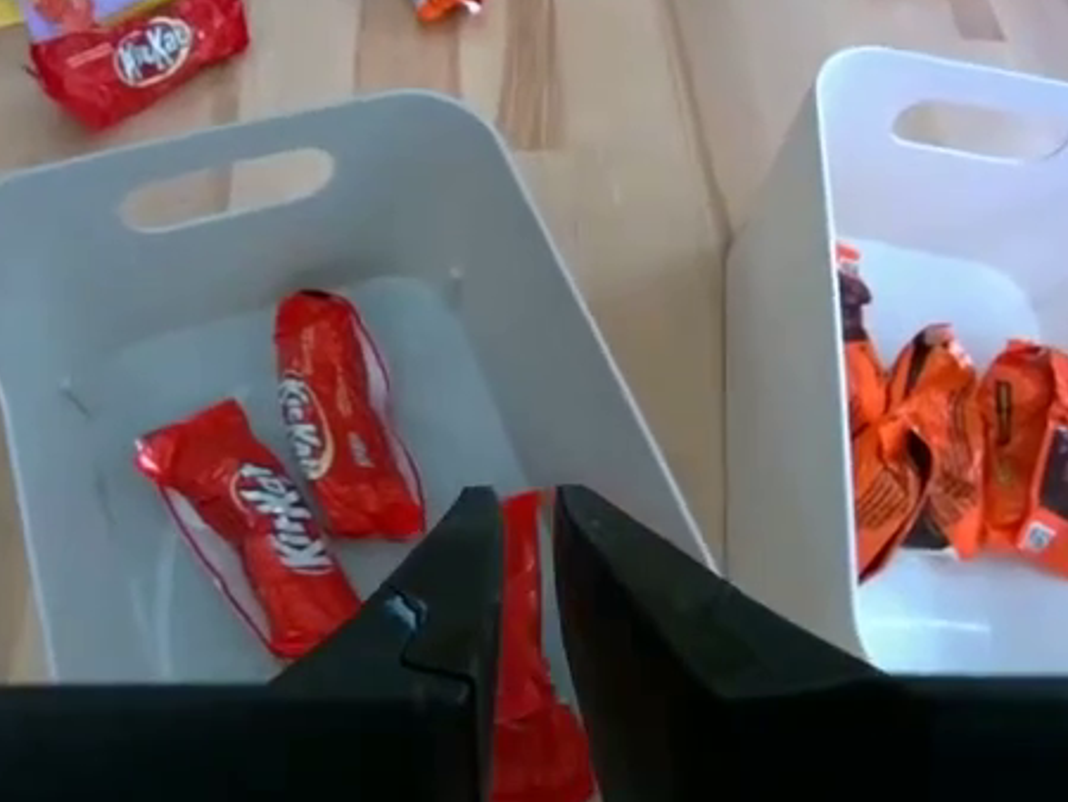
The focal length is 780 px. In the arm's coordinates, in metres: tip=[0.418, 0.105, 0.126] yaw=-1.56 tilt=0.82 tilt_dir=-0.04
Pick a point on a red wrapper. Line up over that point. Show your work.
Red wrapper: pixel (523, 570)
Where the gripper would land: (482, 657)
Offset right in the image ≈ 0.009 m
Offset up in the image ≈ 0.020 m
Image right, in the arm's axes = (cos(yaw), sin(yaw)) = (cos(-1.56), sin(-1.56)) = (0.011, -1.000)
Image up, in the arm's axes = (-sin(yaw), cos(yaw)) = (1.000, 0.011)
Move = offset right × image right + offset up × image up = 0.009 × (0.011, -1.000) + 0.020 × (1.000, 0.011) = (0.020, -0.009) m
New position = tip + move = (0.418, 0.105) + (0.020, -0.009) = (0.438, 0.096) m
Distance to move = √(0.020² + (-0.009)²) = 0.022 m
Lined up before moving (within 0.02 m)? 0.022 ≥ 0.02, so no
